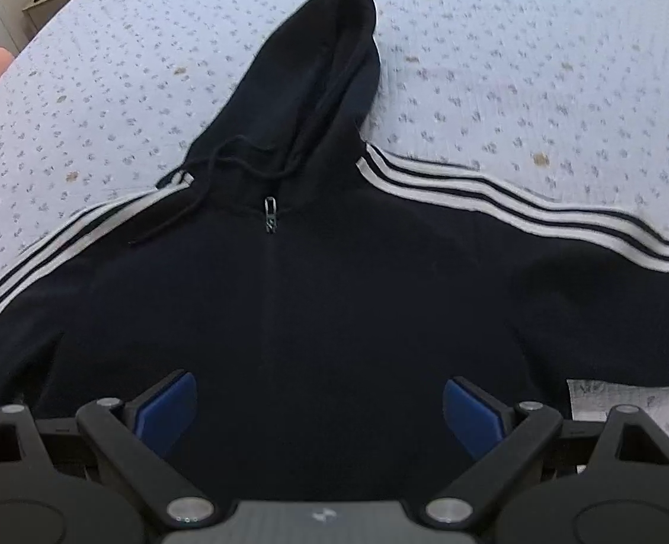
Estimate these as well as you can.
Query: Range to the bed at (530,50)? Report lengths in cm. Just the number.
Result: 54.5
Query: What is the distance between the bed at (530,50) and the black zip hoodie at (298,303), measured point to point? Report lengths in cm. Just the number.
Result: 50.8
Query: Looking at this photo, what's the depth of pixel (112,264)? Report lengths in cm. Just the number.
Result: 41.6
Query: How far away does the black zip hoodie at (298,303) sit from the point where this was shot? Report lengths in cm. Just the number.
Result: 37.9
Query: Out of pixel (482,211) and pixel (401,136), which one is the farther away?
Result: pixel (401,136)
